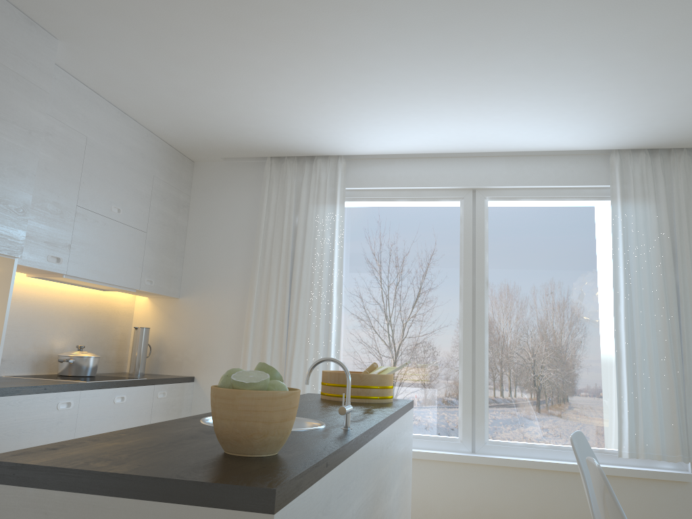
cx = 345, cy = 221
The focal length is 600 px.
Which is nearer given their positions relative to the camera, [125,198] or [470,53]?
[470,53]

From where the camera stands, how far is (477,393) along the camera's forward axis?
168 inches

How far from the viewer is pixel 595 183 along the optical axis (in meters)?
4.35

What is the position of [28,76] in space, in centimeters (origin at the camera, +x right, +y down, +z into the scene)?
(-155, -71, 291)

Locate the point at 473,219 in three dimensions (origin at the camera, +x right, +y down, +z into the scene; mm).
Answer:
(978, -14, 4592)

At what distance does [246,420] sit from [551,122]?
10.5 ft

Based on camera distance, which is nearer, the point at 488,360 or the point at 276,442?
the point at 276,442

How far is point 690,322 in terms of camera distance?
3965 mm

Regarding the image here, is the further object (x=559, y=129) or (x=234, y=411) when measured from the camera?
(x=559, y=129)

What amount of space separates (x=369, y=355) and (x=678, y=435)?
2.08m

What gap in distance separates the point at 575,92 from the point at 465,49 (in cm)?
83

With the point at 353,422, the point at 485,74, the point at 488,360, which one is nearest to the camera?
the point at 353,422

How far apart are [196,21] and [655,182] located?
3281 millimetres

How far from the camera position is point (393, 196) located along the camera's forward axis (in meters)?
4.71

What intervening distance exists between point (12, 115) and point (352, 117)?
198 centimetres

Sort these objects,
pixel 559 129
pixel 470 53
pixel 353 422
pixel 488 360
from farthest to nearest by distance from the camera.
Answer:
1. pixel 488 360
2. pixel 559 129
3. pixel 470 53
4. pixel 353 422

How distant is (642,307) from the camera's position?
4027 mm

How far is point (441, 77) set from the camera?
332 cm

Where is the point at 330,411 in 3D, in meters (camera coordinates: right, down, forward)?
(-0.06, 0.76, 2.39)

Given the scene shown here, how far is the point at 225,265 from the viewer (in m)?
4.80

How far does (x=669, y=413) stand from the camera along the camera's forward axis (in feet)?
12.5

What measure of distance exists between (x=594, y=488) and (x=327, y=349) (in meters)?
2.73

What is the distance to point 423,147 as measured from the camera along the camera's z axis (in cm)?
445
